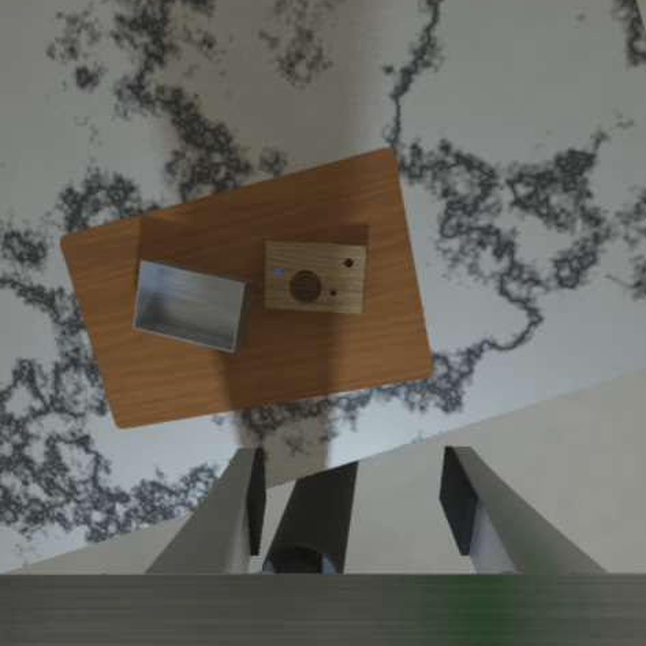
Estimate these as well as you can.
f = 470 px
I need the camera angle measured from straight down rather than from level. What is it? 11°.
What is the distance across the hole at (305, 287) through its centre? 1.2 inches.
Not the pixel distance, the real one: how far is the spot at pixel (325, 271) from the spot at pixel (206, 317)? 5.4 inches.
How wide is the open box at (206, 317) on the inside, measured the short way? 2.5 inches.
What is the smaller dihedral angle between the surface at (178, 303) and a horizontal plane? 0°.
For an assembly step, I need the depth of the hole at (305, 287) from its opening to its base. 0.7 inches.
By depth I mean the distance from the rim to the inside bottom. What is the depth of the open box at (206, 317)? 1.5 inches.
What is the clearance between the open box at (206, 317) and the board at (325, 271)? 0.5 inches.
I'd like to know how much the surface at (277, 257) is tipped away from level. 0°.
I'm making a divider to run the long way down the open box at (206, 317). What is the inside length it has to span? 4.0 inches.
